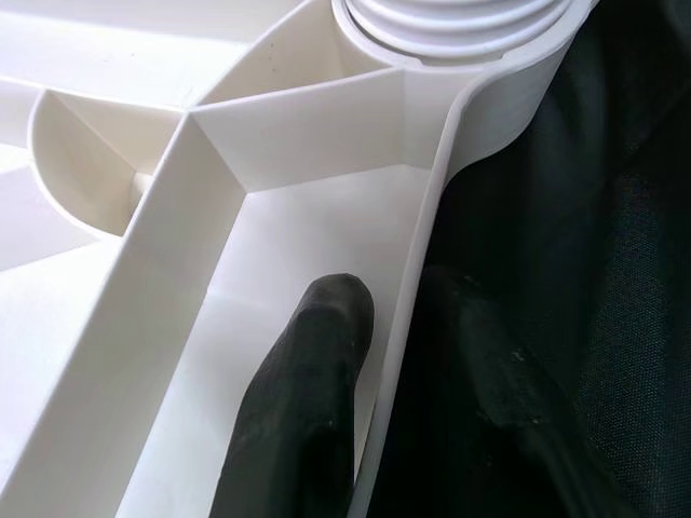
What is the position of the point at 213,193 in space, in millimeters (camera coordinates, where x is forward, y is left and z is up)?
(125, 39, 19)

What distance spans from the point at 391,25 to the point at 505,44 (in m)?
0.03

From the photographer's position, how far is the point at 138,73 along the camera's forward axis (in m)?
0.17

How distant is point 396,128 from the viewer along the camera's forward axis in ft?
0.37

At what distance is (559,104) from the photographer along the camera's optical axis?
0.13 metres

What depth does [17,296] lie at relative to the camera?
0.14 meters

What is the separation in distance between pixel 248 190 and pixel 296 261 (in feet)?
0.11

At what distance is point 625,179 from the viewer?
0.12 m

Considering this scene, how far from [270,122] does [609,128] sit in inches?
3.77

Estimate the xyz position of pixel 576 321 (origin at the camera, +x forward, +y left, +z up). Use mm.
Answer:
(102, -53, -15)

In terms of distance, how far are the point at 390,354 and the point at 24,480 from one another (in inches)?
2.86

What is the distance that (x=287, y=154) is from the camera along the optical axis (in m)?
0.12

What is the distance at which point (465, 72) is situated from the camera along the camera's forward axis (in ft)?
0.31

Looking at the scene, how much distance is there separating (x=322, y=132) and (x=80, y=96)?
0.234 ft

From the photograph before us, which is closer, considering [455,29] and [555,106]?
[455,29]

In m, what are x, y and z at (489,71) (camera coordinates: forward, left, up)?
(0.092, -0.030, 0.040)

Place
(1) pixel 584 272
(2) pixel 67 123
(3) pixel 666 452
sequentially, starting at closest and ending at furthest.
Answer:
1. (3) pixel 666 452
2. (1) pixel 584 272
3. (2) pixel 67 123

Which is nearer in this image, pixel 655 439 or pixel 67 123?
pixel 655 439

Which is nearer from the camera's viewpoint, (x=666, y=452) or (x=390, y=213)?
(x=666, y=452)

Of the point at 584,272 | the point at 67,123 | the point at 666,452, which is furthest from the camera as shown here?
the point at 67,123

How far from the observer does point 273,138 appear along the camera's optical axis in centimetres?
11.9

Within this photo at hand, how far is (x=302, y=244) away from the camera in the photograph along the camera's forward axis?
125 mm
